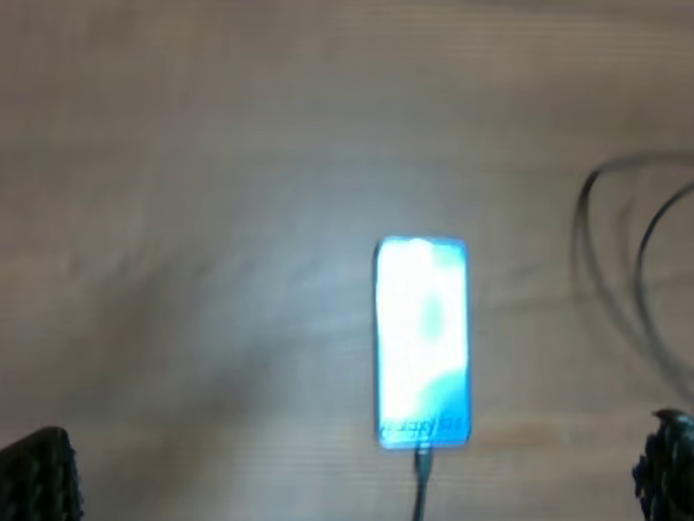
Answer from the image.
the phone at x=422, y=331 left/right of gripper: Right.
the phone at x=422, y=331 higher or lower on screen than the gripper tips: Higher.
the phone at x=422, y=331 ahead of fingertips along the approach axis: 11.8 inches.
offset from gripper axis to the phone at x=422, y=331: Right by 2.5 inches, then down by 6.7 inches.
